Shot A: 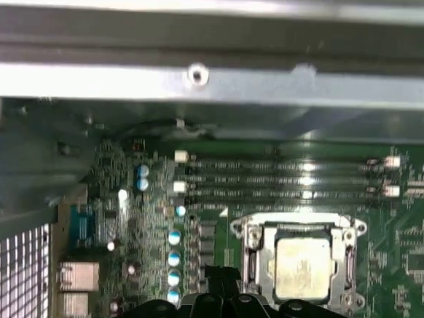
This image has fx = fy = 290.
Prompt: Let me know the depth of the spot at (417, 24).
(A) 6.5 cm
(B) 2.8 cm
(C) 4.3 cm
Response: A

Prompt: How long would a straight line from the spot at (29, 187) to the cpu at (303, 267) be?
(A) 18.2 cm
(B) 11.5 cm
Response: A

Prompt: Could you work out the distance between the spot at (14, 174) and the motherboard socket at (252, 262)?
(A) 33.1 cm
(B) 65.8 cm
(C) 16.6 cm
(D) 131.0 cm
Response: C

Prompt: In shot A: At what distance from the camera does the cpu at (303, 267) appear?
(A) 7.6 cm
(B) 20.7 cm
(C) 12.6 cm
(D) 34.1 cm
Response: B

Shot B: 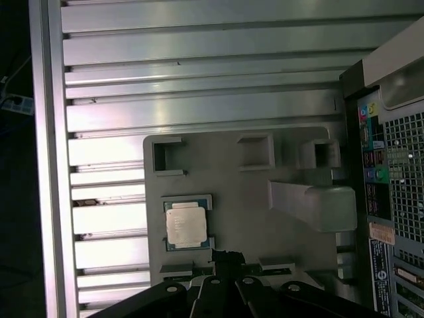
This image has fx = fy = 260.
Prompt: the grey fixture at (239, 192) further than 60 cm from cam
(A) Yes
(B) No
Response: B

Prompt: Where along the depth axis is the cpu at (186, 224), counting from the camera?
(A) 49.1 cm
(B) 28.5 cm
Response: B

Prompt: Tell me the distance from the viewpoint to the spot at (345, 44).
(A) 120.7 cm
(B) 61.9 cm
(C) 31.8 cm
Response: C

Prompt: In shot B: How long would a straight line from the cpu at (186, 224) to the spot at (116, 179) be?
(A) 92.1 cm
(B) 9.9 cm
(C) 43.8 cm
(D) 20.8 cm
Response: B

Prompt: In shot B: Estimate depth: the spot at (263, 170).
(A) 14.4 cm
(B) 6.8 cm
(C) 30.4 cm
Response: C

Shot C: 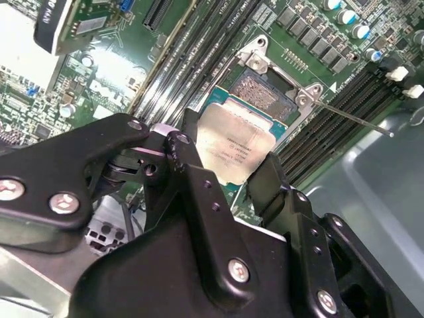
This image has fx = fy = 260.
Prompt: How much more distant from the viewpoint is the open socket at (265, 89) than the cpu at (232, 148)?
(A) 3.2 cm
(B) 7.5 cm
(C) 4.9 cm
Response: C

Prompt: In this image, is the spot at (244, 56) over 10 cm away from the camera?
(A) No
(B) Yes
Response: B

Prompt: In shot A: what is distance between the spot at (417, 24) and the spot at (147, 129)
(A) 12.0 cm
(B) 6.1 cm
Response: A

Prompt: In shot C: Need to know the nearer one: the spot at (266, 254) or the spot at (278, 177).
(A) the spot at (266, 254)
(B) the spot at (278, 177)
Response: A

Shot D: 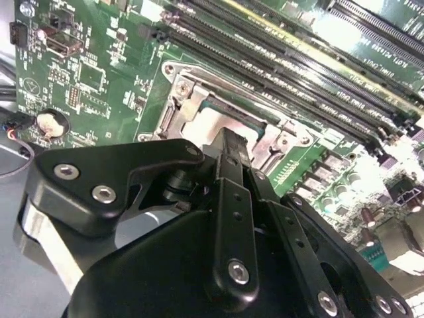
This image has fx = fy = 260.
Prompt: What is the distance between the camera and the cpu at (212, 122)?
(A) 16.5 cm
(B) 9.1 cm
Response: A

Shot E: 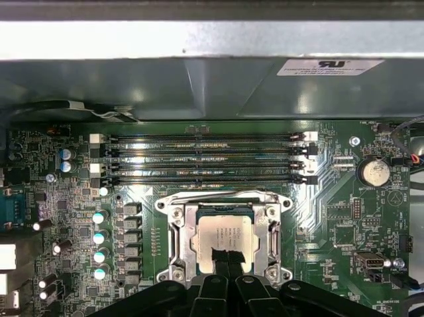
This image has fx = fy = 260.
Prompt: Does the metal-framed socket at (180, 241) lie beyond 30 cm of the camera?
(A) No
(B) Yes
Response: A

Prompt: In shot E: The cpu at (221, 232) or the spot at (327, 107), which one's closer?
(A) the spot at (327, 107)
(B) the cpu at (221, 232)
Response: A

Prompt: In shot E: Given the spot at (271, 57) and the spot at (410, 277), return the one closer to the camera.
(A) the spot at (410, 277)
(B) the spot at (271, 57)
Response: B

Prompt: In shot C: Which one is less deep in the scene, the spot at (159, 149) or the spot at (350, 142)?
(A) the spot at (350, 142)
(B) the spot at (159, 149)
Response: B

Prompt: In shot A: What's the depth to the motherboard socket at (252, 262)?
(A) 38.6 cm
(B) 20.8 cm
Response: B

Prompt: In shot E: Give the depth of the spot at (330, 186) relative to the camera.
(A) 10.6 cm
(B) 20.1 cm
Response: B

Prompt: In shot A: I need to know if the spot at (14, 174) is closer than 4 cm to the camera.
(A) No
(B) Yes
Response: A

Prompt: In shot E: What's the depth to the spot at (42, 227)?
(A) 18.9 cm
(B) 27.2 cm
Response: A

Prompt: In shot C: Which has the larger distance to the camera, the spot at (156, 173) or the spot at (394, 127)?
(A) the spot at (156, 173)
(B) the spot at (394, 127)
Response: B

